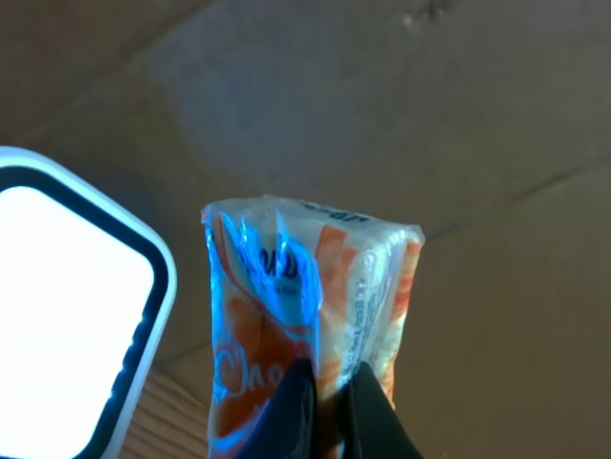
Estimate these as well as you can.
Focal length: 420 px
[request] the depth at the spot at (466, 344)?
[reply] approximately 10.0 in
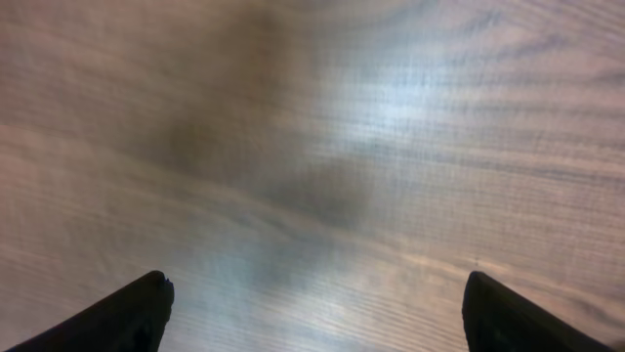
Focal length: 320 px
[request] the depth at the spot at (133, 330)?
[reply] approximately 3.0 in
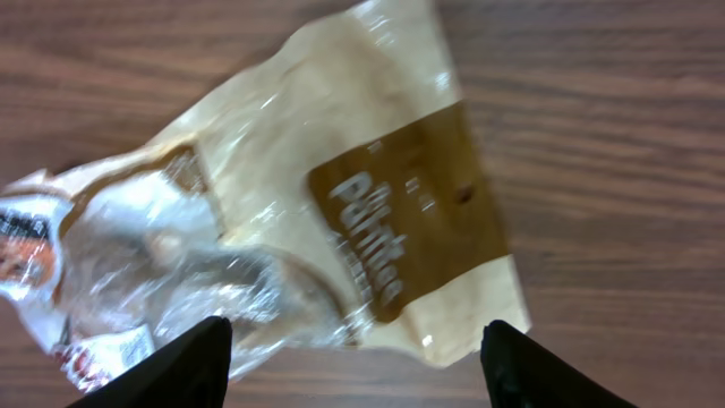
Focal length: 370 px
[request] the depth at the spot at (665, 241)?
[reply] approximately 5.8 in
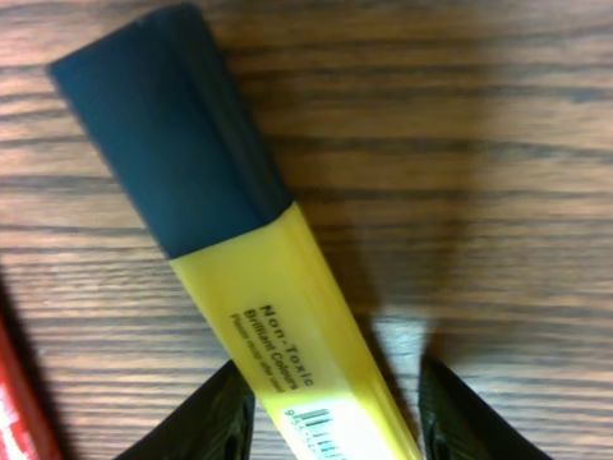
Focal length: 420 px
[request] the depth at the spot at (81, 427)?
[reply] approximately 4.6 in
